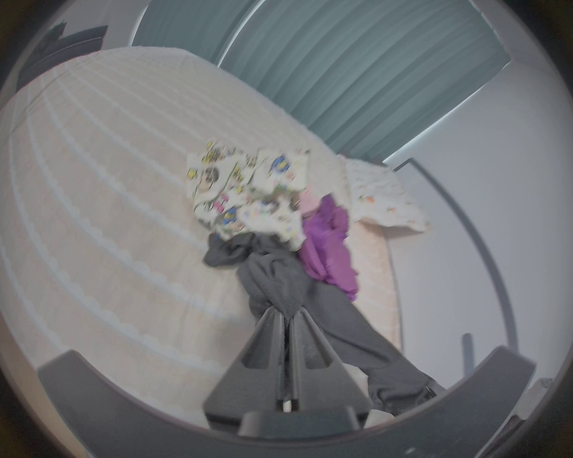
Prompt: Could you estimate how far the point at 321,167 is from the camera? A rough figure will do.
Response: Roughly 726 mm.

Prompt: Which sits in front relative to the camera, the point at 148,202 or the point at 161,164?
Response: The point at 148,202.

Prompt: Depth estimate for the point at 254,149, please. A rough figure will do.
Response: Roughly 436 mm.

